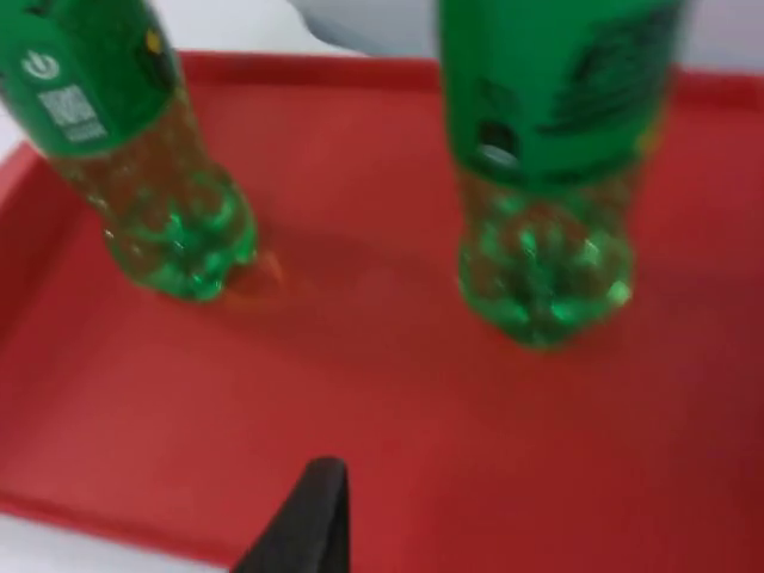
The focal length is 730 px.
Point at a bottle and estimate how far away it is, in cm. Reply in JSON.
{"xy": [93, 86], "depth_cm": 22.5}
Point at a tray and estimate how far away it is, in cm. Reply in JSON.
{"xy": [162, 423], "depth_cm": 29.4}
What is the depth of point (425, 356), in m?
0.292
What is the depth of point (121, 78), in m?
0.229
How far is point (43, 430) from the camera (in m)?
0.300
